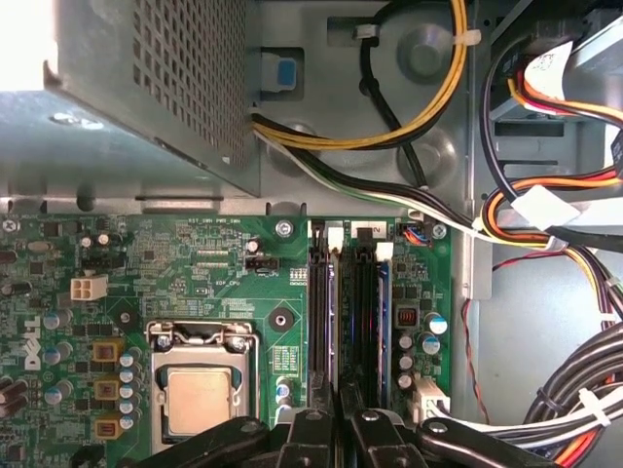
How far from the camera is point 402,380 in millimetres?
172

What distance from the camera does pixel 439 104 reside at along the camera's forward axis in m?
0.143

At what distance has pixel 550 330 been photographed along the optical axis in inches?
7.76

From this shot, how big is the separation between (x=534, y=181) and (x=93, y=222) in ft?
0.626

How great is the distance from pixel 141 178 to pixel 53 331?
0.379 ft

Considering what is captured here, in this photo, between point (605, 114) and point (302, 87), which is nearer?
point (605, 114)

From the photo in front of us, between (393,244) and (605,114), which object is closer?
(605,114)

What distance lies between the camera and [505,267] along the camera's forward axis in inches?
7.67

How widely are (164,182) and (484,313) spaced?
0.162 m

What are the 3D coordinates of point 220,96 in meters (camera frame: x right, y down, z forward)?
(-0.027, -0.043, 0.116)

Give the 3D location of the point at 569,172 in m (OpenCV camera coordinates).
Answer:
(0.125, -0.032, 0.184)

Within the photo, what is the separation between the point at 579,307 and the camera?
196mm

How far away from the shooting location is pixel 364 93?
0.625 feet

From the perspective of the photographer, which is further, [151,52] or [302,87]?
[302,87]

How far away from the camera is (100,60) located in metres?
0.051

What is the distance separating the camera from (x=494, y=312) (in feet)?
0.642

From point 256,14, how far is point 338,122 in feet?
0.207
